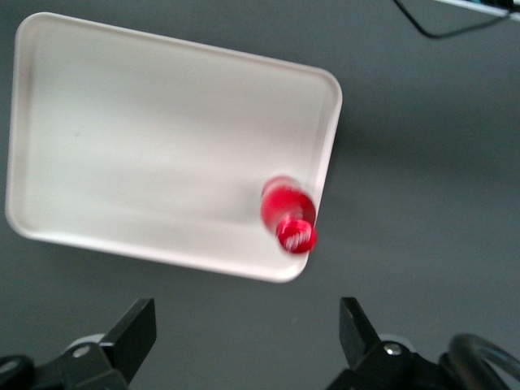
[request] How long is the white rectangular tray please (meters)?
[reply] 0.376 metres
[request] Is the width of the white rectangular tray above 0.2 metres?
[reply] yes
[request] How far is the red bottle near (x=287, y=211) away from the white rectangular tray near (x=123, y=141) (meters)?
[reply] 0.220 metres
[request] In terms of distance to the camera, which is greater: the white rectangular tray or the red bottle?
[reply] the white rectangular tray
